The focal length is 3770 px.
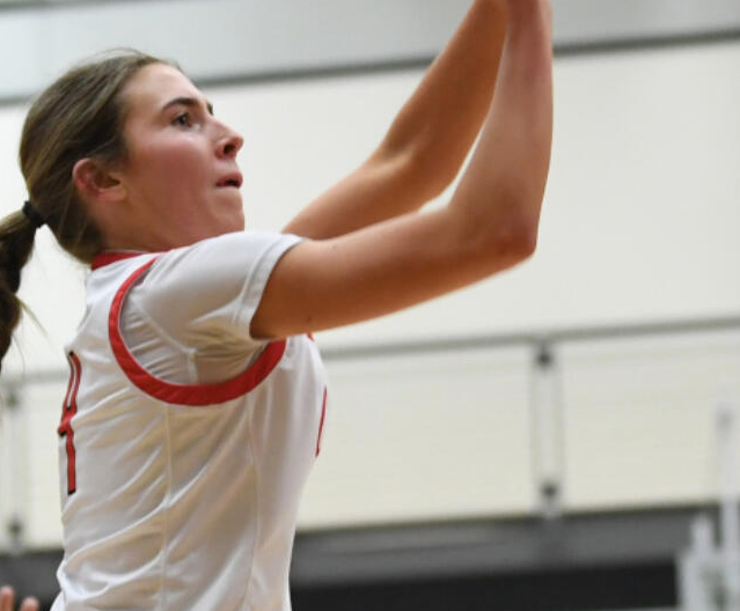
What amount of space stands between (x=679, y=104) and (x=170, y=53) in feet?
9.63

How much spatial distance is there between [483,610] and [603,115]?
3.89 meters

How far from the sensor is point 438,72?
5118 mm

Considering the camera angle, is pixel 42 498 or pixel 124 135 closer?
pixel 124 135

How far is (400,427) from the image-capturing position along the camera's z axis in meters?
19.4

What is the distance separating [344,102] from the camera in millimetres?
21845

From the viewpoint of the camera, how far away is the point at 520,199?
12.4 feet

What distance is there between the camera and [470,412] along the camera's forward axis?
19.4 m

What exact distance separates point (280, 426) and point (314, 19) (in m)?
17.8

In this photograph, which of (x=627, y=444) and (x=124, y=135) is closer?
(x=124, y=135)

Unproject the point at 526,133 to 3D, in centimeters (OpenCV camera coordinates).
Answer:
(16, -18, 385)

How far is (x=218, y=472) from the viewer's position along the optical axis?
4.22 metres

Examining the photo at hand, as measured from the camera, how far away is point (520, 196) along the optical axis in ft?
12.4

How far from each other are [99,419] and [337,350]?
15636mm

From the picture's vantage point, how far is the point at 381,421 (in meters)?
19.4

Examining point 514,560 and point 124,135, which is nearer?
point 124,135

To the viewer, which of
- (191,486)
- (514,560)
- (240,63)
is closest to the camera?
(191,486)

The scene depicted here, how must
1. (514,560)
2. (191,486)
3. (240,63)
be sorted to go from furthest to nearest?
(240,63) > (514,560) > (191,486)

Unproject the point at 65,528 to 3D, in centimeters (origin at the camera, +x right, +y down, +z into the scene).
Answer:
(-37, 27, 456)

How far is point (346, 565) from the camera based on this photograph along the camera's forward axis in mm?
18802

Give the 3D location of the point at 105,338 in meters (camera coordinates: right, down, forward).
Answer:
(-0.30, 0.04, 4.28)

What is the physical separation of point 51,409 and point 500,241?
16039 mm

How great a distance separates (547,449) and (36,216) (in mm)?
14468
